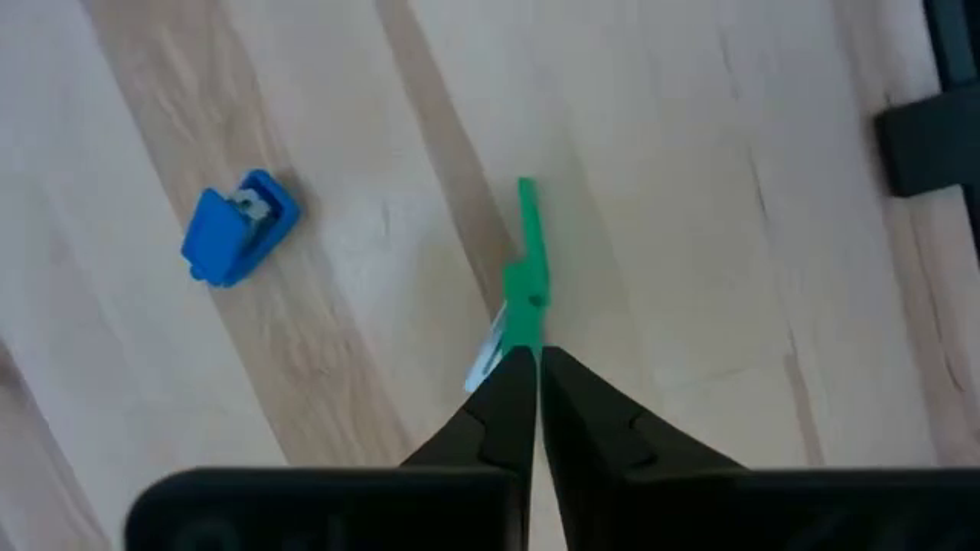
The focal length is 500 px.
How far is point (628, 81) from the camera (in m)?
0.147
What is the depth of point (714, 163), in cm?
14.9
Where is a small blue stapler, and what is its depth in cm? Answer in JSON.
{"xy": [238, 234], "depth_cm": 14.0}
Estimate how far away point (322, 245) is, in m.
0.166
